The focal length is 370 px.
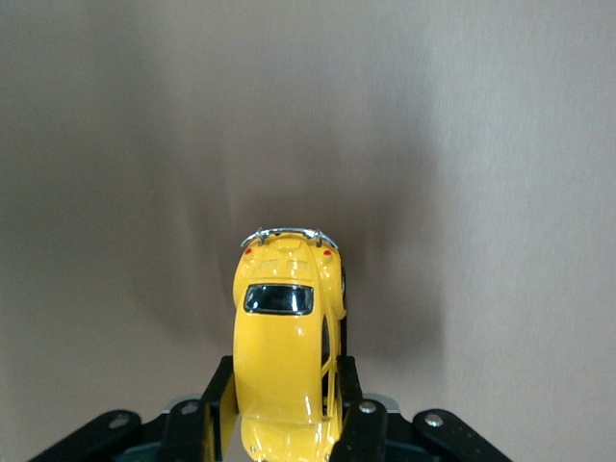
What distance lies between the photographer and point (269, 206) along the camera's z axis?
160mm

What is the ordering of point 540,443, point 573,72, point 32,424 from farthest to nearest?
point 32,424 → point 540,443 → point 573,72

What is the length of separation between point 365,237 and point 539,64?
0.289ft

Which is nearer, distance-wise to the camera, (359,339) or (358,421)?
(358,421)

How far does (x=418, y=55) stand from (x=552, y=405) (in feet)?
0.50

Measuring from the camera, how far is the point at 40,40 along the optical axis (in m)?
0.16

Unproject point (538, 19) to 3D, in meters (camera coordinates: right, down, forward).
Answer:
(0.079, -0.075, 0.129)

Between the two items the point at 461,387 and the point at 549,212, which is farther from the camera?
the point at 461,387

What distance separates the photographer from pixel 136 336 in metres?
0.19

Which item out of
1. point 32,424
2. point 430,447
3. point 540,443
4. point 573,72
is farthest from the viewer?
point 32,424

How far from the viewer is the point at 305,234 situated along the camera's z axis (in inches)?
5.90

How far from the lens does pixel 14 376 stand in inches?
8.16

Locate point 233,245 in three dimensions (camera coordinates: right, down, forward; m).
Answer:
(-0.035, 0.005, 0.166)

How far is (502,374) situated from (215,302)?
13.0 cm

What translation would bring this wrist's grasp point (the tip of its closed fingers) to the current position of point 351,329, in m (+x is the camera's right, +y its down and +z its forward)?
(0.028, -0.021, 0.000)

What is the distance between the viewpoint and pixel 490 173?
0.14 metres

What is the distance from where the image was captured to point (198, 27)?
0.15m

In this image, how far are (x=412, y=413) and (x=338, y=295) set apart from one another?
7.1cm

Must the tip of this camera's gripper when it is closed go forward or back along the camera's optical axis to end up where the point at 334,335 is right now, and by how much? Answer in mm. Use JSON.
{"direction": "back", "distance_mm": 20}

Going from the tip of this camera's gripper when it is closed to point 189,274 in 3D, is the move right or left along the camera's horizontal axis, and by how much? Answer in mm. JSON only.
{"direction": "left", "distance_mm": 47}

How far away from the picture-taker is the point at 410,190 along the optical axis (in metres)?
0.15

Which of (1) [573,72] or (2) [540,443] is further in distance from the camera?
(2) [540,443]

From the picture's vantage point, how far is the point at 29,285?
19.3cm

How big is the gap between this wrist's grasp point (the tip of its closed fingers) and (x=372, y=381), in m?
0.04

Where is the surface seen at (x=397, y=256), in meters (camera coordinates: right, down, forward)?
(0.036, 0.009, 0.154)

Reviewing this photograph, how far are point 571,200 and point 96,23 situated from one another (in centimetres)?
20.4

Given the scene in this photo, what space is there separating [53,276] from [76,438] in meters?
0.12
